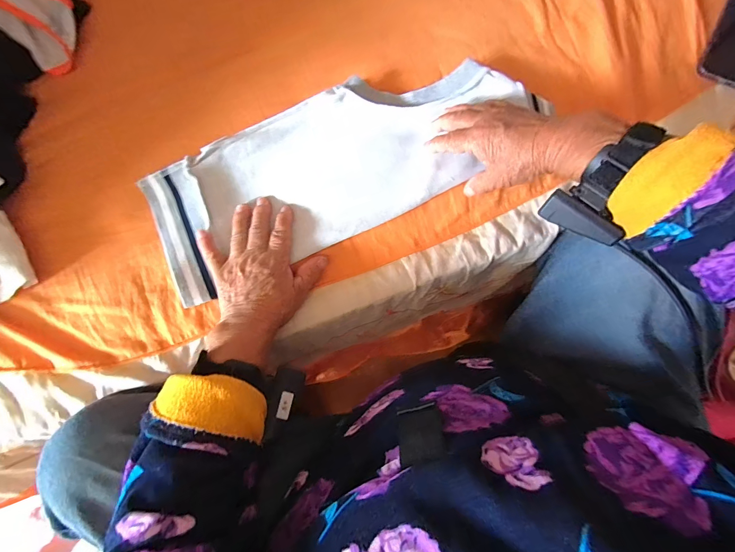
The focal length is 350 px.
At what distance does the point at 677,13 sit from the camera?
1.437 ft

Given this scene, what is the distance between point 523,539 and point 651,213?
0.836 ft

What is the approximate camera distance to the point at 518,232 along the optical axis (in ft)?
1.316

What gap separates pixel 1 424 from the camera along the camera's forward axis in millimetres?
373

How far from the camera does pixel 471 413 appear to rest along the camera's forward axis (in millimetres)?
264

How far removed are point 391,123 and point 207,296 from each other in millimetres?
294

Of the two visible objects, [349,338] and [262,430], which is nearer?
[262,430]

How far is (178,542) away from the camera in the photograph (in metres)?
0.216

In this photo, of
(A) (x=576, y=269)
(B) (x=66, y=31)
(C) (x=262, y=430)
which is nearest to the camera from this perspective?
(C) (x=262, y=430)

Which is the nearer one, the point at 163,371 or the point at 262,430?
the point at 262,430

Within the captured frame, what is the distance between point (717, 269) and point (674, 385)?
0.108 metres

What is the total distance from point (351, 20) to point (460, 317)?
1.539 feet

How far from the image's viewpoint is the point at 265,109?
43.6 cm

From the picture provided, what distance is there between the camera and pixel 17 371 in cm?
37.1

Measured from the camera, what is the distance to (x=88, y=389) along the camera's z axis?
376mm

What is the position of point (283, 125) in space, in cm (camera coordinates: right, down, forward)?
(-9.9, -17.8, 41.0)

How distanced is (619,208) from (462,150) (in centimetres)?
15.3

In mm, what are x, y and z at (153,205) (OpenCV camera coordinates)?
(-250, -83, 405)

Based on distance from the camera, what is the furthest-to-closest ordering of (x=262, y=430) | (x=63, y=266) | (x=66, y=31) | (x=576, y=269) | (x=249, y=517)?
(x=66, y=31), (x=63, y=266), (x=576, y=269), (x=262, y=430), (x=249, y=517)

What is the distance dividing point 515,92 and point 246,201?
1.117ft

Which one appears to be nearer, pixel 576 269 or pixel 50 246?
pixel 576 269

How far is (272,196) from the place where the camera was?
0.418 metres

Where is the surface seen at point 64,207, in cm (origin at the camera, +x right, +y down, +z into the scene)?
(-35.2, -7.9, 40.3)
